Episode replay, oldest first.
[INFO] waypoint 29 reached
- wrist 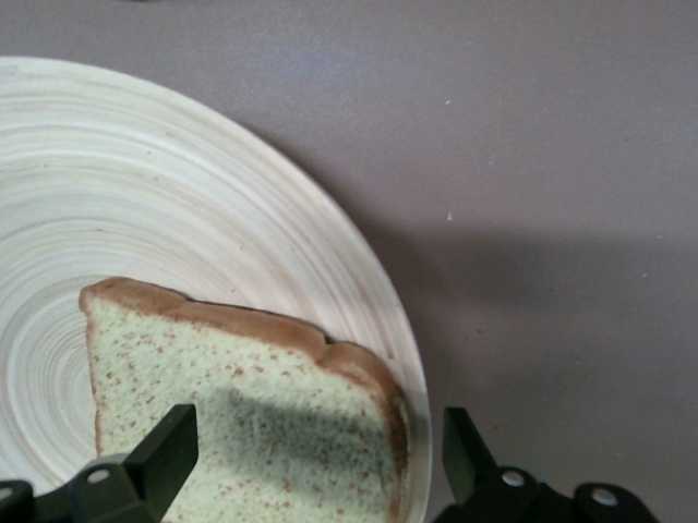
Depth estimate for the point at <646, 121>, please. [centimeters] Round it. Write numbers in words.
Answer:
Seventeen centimetres.
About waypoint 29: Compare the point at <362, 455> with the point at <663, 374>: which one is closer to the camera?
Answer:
The point at <362, 455>.
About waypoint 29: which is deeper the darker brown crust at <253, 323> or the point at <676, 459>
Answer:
The point at <676, 459>.
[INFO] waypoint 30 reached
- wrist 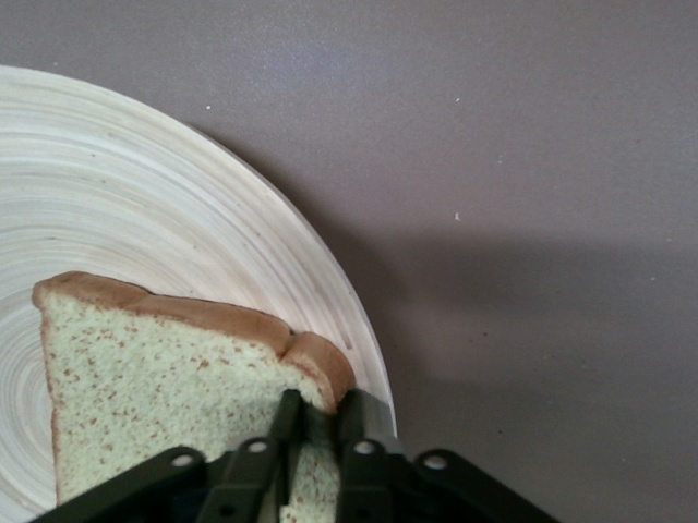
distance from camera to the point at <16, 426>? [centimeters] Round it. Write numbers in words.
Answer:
Twenty centimetres.
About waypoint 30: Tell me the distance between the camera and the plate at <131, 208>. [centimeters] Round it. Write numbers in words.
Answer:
Sixteen centimetres.
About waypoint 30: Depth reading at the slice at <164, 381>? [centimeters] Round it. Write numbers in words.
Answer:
Sixteen centimetres.
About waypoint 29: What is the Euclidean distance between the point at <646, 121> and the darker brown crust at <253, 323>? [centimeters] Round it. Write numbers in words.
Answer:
Seventeen centimetres.
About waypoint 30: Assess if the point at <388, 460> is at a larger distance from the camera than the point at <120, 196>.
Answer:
No.
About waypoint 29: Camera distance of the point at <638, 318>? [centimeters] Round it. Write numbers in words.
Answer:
Eighteen centimetres.
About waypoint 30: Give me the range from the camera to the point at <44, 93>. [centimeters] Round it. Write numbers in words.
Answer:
Fifteen centimetres.
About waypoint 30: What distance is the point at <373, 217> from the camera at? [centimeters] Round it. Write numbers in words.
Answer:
Eighteen centimetres.
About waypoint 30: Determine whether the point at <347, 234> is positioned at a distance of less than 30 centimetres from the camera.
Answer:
Yes.
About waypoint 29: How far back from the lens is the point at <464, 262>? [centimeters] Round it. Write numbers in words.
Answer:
Eighteen centimetres.
